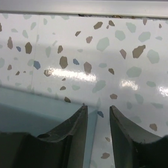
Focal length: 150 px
Q: How far is the metal rail at column 96, row 8 from where the picture was taken? A rough figure will do.
A: Approximately 21 centimetres
Q: is it lined up with the metal rail at column 96, row 8 within 2 centimetres or not
Yes or no?
A: No
